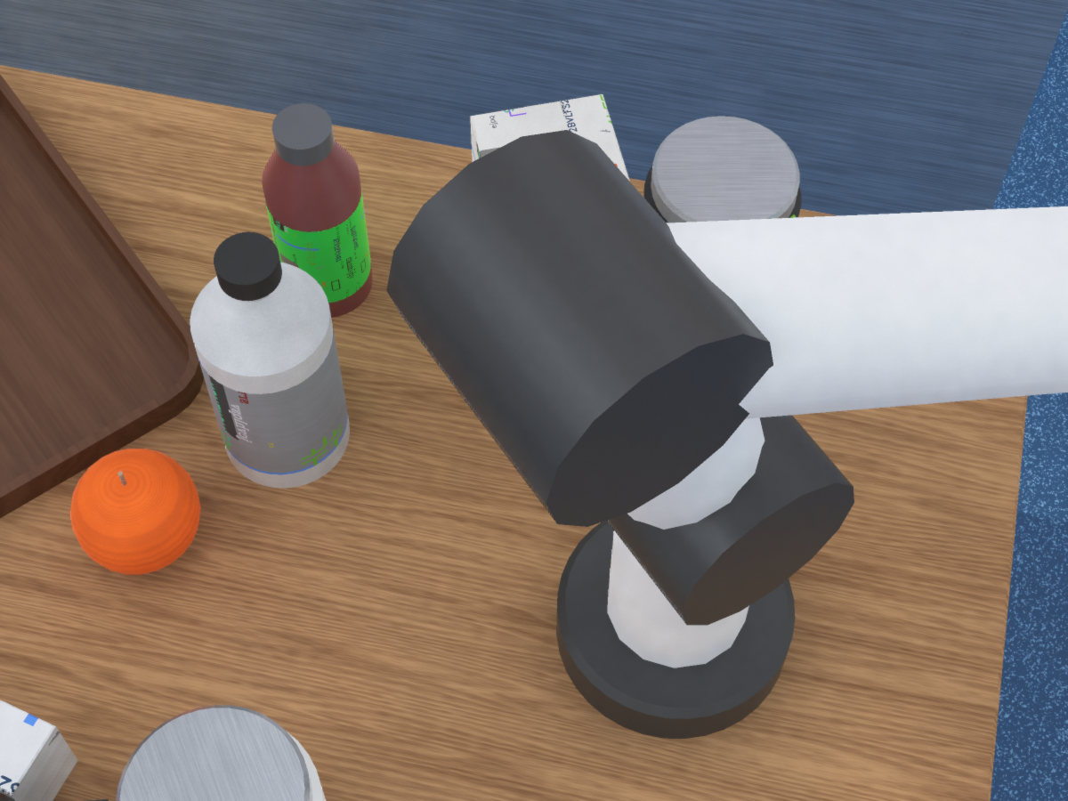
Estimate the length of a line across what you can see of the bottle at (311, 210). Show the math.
Physical size ≈ 5.0 cm
Endpoints: (269, 219), (362, 201)
Size in pixels = √((362 - 269)² + (219 - 201)²) = 95 px
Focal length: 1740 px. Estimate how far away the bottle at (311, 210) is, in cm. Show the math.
Distance from the camera = focal length · physical size / size in pixels = 1740 · 5.0 / 95 = 91.6 cm
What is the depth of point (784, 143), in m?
0.90
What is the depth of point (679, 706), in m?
0.82
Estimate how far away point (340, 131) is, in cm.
104.8
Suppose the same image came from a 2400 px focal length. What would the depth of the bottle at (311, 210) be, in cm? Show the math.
Distance from the camera = focal length · physical size / size in pixels = 2400 · 5.0 / 95 = 126.3 cm
